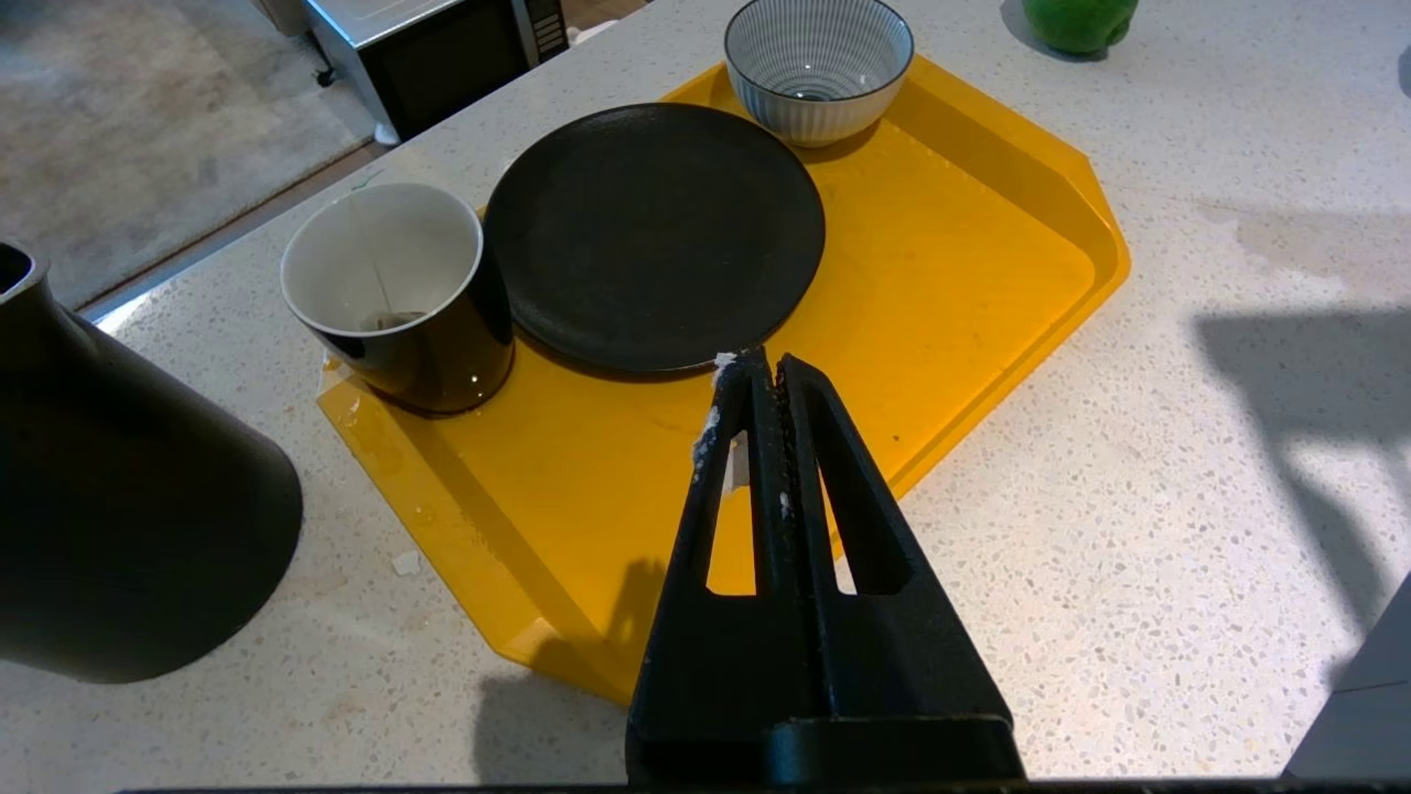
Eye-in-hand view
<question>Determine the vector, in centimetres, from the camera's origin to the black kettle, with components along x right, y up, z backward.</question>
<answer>(-21.9, -3.4, -27.8)</answer>
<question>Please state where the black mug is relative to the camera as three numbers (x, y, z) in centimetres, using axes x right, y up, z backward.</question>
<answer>(-16.3, 6.8, -36.9)</answer>
